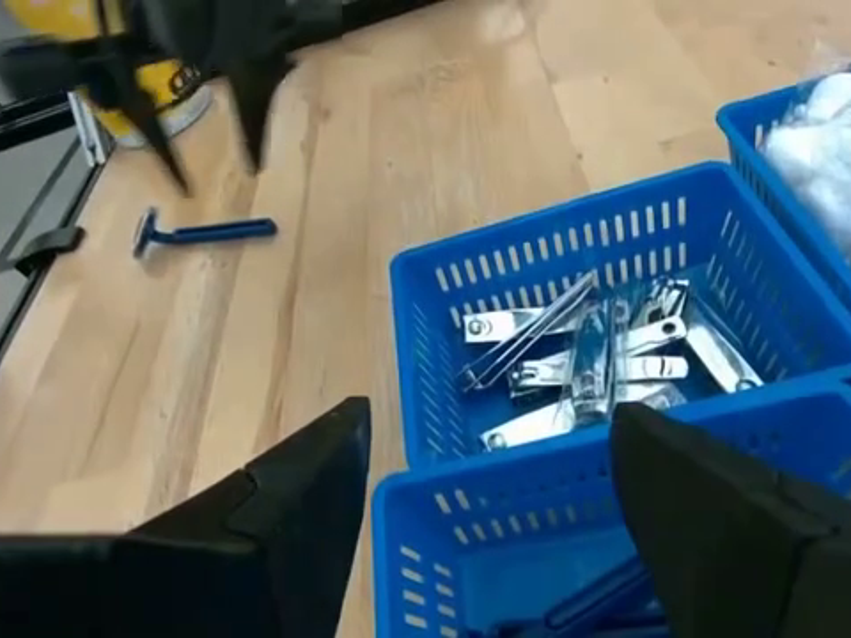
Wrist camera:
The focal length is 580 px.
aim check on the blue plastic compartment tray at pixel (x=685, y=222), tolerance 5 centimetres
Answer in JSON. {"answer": false}
